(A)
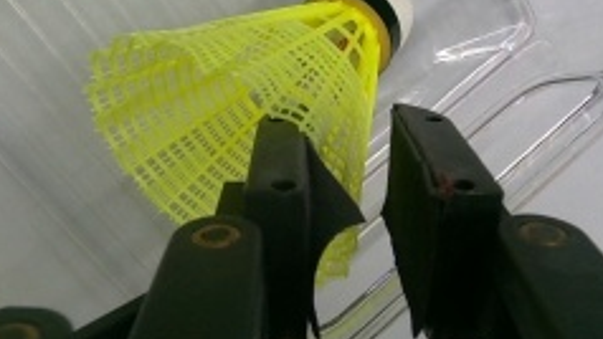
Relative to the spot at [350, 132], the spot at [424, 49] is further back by 5.0 cm.
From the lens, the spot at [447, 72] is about 17.5 cm away.
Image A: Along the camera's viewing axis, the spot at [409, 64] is 17.2 cm out.
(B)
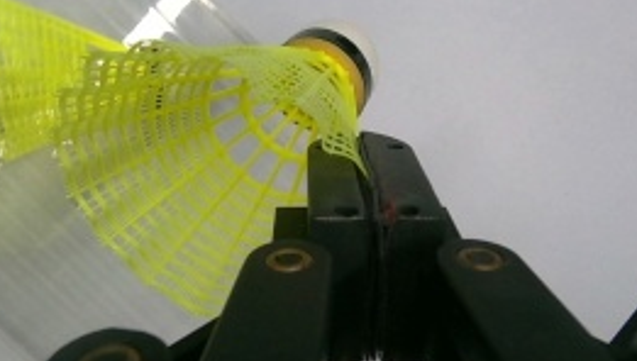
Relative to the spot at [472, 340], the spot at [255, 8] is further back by 19.6 cm.
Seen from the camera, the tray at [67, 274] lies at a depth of 23.6 cm.
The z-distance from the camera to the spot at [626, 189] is 27.9 cm.
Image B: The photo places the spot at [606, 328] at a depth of 26.9 cm.
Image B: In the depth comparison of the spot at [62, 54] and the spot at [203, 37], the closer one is the spot at [62, 54].
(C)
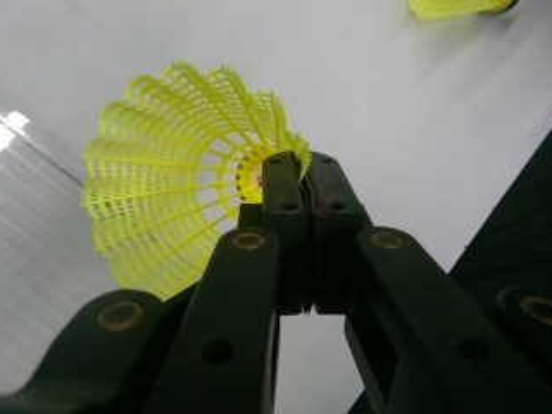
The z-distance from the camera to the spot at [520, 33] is 28.1 cm.
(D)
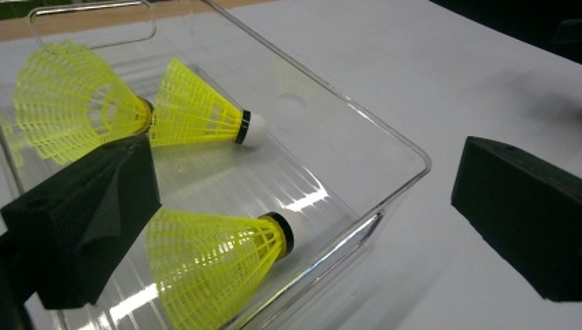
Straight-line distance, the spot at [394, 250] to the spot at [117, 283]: 16.8 cm.
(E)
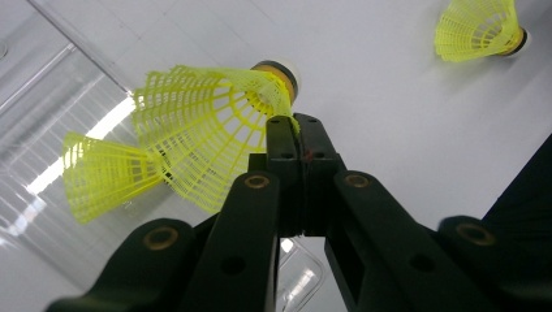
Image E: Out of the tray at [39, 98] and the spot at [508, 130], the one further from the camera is the spot at [508, 130].
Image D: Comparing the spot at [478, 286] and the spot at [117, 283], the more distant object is the spot at [478, 286].
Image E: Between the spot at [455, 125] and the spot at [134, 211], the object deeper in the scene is the spot at [455, 125].
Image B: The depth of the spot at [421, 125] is 26.7 cm.
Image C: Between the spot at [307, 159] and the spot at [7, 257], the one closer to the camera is the spot at [307, 159].
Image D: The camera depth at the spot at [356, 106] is 17.0 cm.
